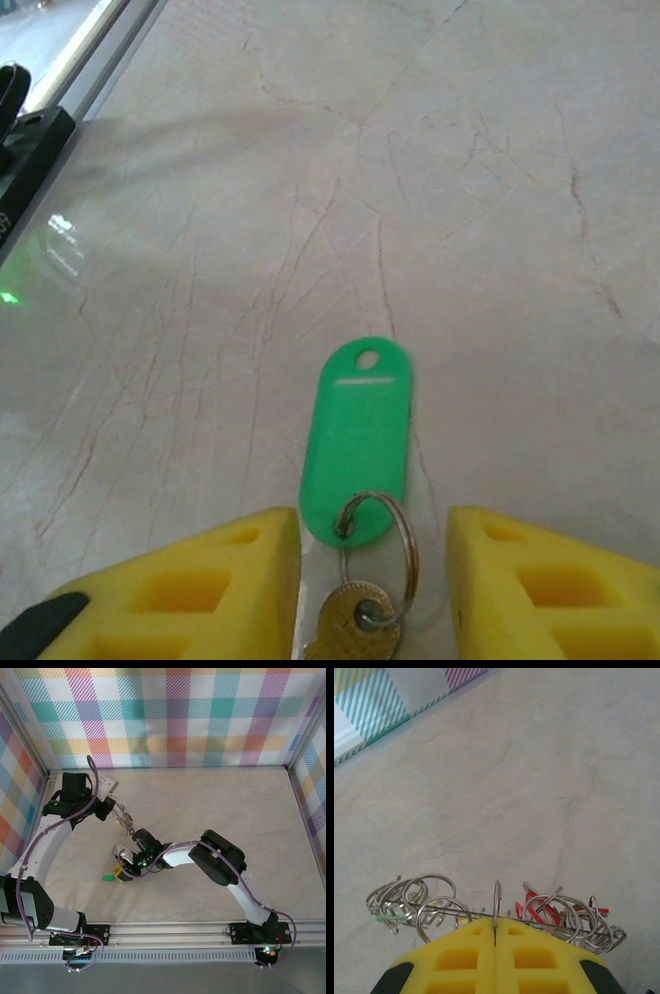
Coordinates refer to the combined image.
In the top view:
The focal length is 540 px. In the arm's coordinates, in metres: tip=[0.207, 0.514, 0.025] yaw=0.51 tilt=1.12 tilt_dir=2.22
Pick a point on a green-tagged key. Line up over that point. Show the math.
Green-tagged key: at (358, 433)
Where the gripper would land: (390, 554)
Error right in the image ≈ -0.006 m
Error up in the image ≈ 0.025 m
Image right, in the arm's axes = (cos(yaw), sin(yaw)) = (cos(0.51), sin(0.51)) = (0.873, 0.488)
Image up, in the arm's axes = (-sin(yaw), cos(yaw)) = (-0.488, 0.873)
Move = error right × image right + error up × image up = -0.006 × (0.873, 0.488) + 0.025 × (-0.488, 0.873) = (-0.017, 0.019) m
Goal = tip + move = (0.207, 0.514) + (-0.017, 0.019) = (0.190, 0.533) m
Distance to move = √((-0.017)² + 0.019²) = 0.025 m
Already lined up (within 0.02 m)? 0.025 ≥ 0.02, so no
